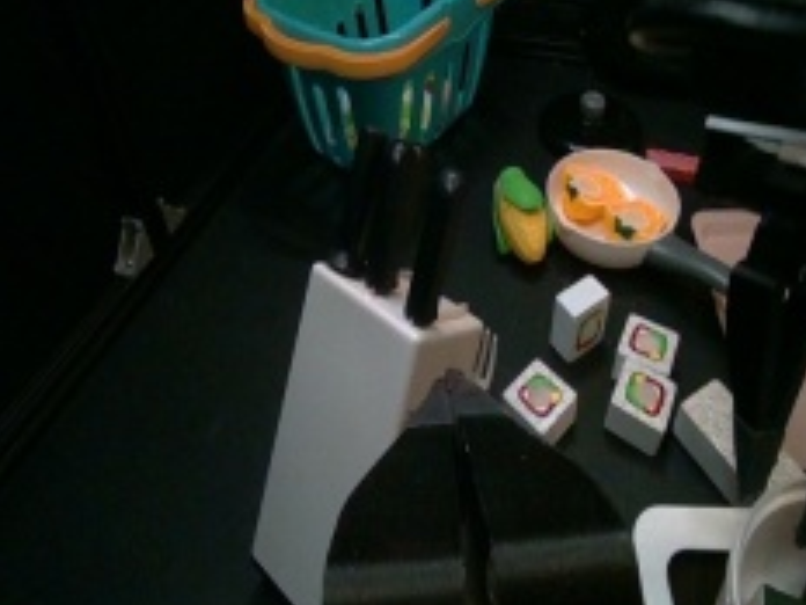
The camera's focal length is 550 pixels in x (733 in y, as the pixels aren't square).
width (the white bowl at (644, 179)): 104 mm
the white bowl at (644, 179) distance from viewpoint: 459 mm
distance the white knife block at (363, 366) to the white bowl at (644, 179): 318 mm
